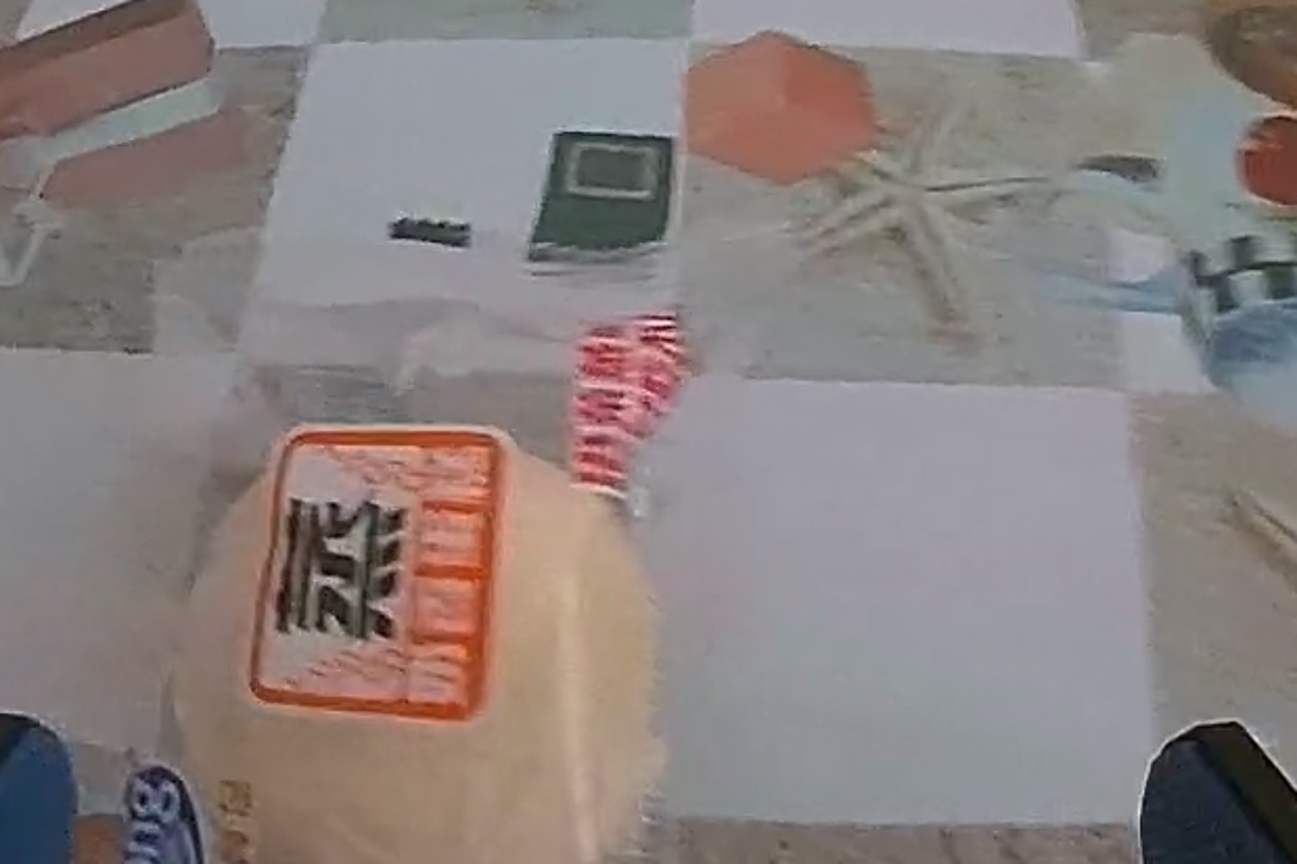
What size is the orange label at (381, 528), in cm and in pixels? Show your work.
Physical span ≈ 2.9 cm
Endpoints: (363, 712), (392, 429)
Span in pixels = √((392 − 363)² + (712 − 429)²) = 284 px
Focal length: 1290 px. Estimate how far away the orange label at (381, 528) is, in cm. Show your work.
Distance = focal length × physical span ÷ span in pixels = 1290 × 2.9 ÷ 284 = 13.2 cm
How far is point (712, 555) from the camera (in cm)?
16.8
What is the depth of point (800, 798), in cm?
15.1
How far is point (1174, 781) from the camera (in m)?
0.10
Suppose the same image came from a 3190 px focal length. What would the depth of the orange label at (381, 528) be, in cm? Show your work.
Distance = focal length × physical span ÷ span in pixels = 3190 × 2.9 ÷ 284 = 32.6 cm
